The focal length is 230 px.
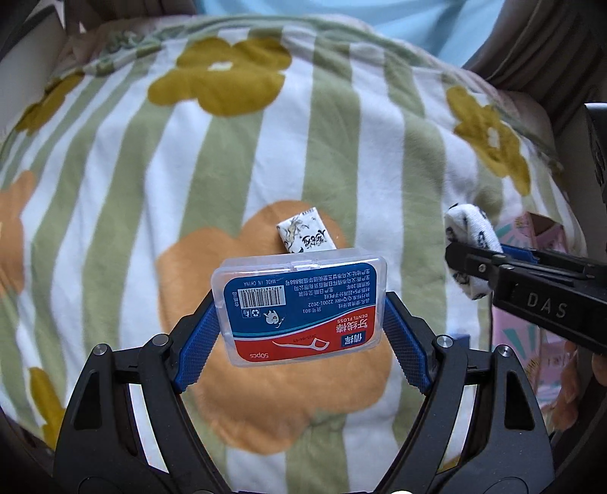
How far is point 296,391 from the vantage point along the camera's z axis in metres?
0.21

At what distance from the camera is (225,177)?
258 mm

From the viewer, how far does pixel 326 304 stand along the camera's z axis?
98 mm

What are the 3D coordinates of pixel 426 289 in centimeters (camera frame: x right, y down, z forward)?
(16.0, 6.6, 26.7)

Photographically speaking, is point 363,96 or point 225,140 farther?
point 363,96

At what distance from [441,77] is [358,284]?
23.32 inches

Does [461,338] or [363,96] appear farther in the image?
[363,96]

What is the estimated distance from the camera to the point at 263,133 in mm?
283

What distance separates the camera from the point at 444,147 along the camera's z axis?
0.30 metres

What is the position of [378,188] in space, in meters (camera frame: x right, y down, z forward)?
(0.098, -0.065, 0.290)

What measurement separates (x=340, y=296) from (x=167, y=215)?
222 millimetres

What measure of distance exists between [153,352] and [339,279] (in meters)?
0.08

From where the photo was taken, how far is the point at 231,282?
93 millimetres

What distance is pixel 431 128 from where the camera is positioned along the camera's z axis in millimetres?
309

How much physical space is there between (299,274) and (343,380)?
0.640ft

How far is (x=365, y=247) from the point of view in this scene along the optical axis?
10.55 inches

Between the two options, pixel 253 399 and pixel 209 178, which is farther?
pixel 209 178

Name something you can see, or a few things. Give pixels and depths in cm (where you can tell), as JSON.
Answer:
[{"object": "clear plastic dental floss box", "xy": [300, 300]}, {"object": "open pink cardboard box", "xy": [531, 243]}, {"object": "sock", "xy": [469, 228]}, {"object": "small white tissue pack", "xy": [305, 232], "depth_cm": 24.6}]
